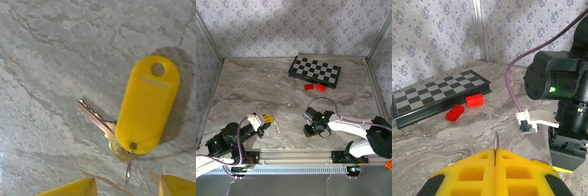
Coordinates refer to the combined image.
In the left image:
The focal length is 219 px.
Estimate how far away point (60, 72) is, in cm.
11.1
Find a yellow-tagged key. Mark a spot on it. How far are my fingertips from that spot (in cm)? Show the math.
Where the fingertips would meet: pixel (128, 187), depth ≈ 9.3 cm
Yellow-tagged key: pixel (144, 107), depth ≈ 9.6 cm
Ahead = object depth − fingertip depth = 9.6 − 9.3 = 0.3 cm
Right of the fingertips ≈ 0.7 cm
Down from the fingertips ≈ -3.4 cm
Straight-line distance = √(ahead² + right² + down²) = √(0.3² + 0.7² + (-3.4)²) = 3.5 cm
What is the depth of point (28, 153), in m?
0.133
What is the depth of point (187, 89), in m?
0.097
